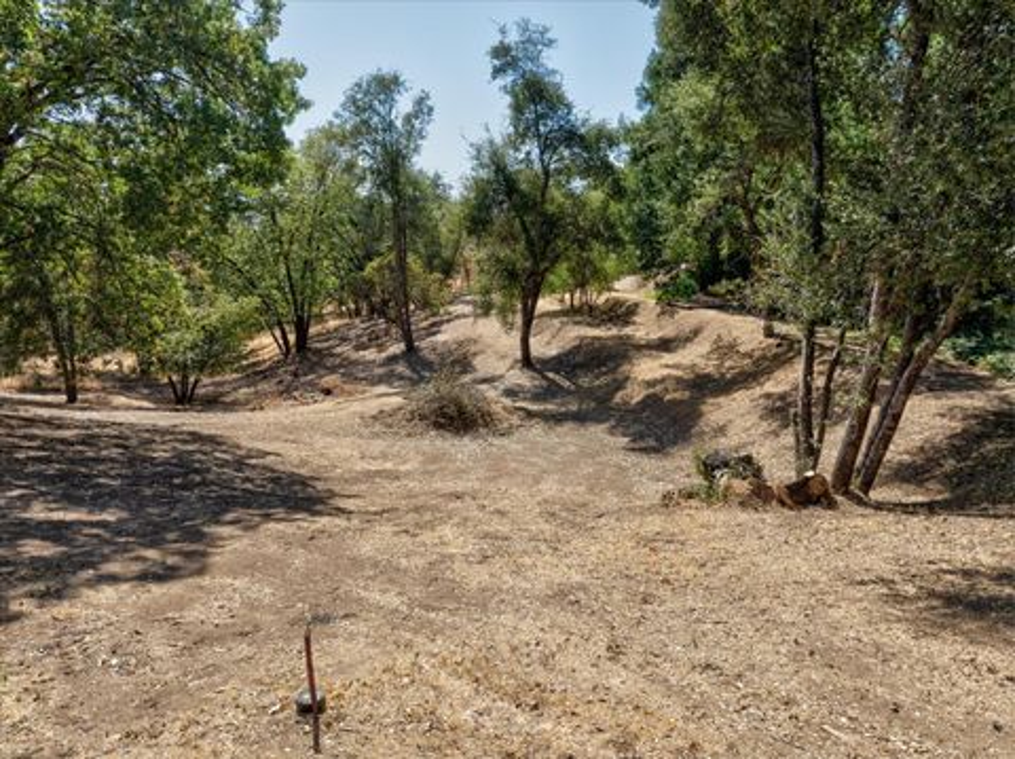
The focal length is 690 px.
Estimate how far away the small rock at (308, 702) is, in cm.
502.7
